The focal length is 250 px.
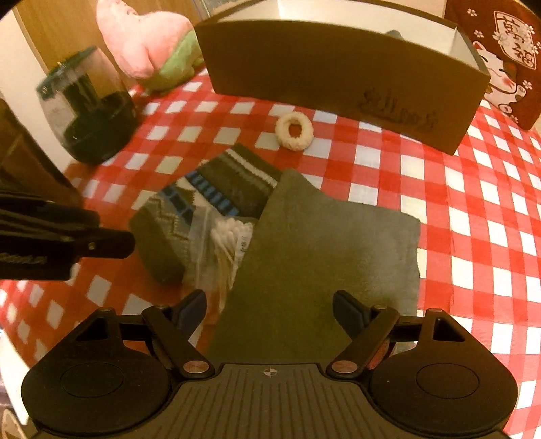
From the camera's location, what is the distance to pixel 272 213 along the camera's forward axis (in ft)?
0.599

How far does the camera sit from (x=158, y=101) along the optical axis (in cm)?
34.6

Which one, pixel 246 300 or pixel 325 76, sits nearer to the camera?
pixel 246 300

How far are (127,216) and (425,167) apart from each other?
32.9 centimetres

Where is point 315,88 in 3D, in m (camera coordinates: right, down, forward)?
(0.053, -0.168, 0.255)

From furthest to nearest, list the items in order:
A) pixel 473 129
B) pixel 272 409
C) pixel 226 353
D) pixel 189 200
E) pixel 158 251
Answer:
pixel 473 129
pixel 189 200
pixel 158 251
pixel 226 353
pixel 272 409

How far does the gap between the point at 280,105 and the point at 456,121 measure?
21.5 centimetres

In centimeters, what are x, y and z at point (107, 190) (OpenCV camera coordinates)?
(-20.5, -5.4, 27.0)

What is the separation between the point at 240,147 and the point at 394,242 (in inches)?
6.93

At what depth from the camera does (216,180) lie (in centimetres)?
22.8

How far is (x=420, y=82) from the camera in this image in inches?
7.10

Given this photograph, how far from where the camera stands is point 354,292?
0.170m

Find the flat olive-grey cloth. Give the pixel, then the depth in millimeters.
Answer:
(325, 257), 180 millimeters

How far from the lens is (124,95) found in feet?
0.904

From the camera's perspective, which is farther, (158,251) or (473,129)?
(473,129)

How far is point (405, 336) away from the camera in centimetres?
8.1

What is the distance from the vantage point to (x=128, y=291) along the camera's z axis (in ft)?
0.666

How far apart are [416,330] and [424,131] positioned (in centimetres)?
24.3
